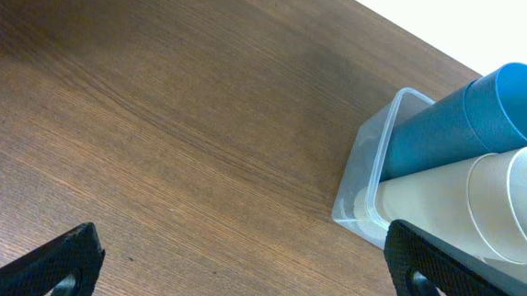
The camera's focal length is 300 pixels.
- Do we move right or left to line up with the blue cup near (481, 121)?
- Right
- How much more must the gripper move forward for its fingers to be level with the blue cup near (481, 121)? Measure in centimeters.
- 17.3 cm
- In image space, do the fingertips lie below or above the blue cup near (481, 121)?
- Below
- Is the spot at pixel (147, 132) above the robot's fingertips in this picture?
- Yes
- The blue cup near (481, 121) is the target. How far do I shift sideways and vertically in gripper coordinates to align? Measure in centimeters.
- 21.3 cm to the right / 3.7 cm down
